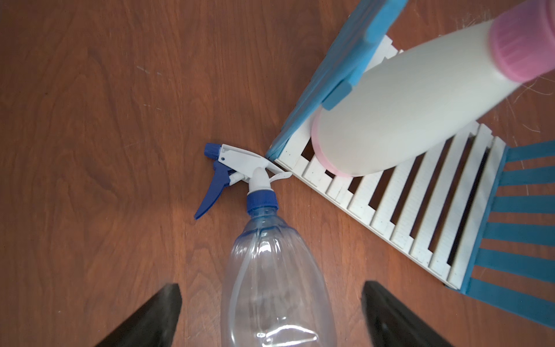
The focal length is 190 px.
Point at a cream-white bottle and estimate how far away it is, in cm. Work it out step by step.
Position in the image: (430, 89)
Opposite edges: (417, 46), (463, 126)
Apparent span = √((463 − 417)² + (126 − 46)²) = 92 px
Actual span ≈ 5.3 cm
Depth = focal length × actual span / apparent span = 190 × 5.3 / 92 = 10.9 cm
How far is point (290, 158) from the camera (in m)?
0.208
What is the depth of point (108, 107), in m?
0.190
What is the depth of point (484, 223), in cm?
25.3
